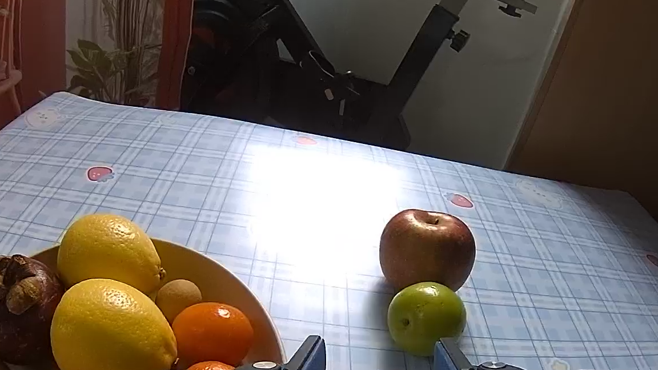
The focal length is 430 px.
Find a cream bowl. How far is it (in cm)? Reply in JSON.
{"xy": [236, 286], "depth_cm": 23.2}
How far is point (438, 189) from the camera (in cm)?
44.2
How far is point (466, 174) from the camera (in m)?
0.492
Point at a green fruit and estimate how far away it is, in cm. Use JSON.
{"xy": [426, 317], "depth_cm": 24.1}
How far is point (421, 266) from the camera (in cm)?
26.9
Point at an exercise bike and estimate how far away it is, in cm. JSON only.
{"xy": [294, 32], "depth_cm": 97.6}
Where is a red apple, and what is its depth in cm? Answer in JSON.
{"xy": [426, 249], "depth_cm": 26.8}
